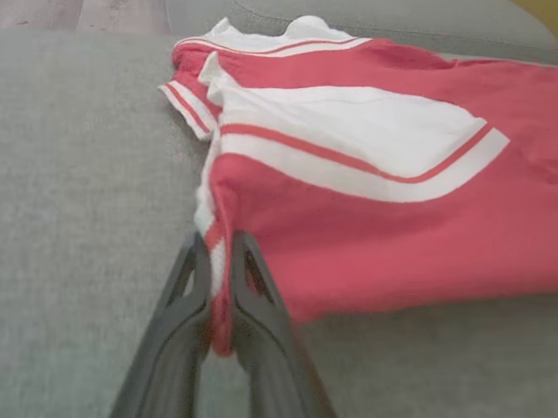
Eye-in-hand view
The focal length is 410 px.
**So how far away from us is the garment @ 434,211 in this picture? No need to be exact.**
About 16 centimetres

**How far off is pixel 382,216 from whoever took this picture? No need to be exact.**
About 15 centimetres

**Estimate the real-world distance between pixel 480,381 and the garment @ 434,211. No need to be exact.**
About 6 centimetres

